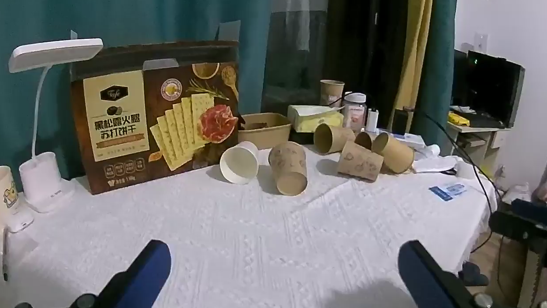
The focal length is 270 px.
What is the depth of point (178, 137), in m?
0.494
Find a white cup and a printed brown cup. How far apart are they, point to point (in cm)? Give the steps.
White cup: pixel (238, 160), depth ≈ 50.1 cm
Printed brown cup: pixel (287, 158), depth ≈ 48.1 cm
Gap in the image plane ≈ 9.1 cm
Depth gap = 50.1 - 48.1 = 2.0 cm
Distance = √(gap in the image plane² + depth gap²) = √(9.1² + 2.0²) = 9.3 cm
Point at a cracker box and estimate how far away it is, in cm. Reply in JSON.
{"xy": [155, 110], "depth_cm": 44.5}
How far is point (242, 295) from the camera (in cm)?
27.9
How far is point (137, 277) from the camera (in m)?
0.081
